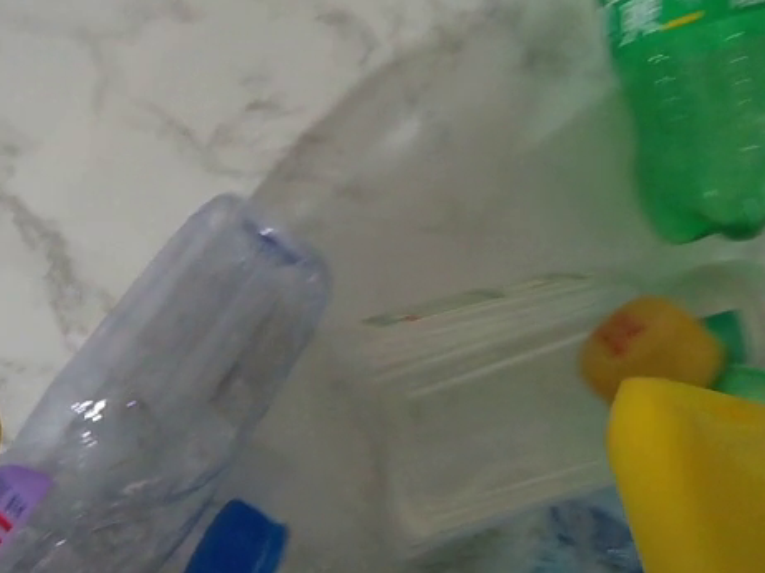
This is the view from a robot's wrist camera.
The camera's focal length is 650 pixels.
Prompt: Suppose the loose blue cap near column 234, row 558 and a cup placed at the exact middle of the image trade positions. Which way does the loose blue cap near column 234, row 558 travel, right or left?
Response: right

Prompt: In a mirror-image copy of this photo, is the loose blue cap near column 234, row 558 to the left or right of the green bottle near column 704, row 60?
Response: right

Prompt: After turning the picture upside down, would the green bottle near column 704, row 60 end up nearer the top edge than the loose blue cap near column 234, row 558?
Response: no

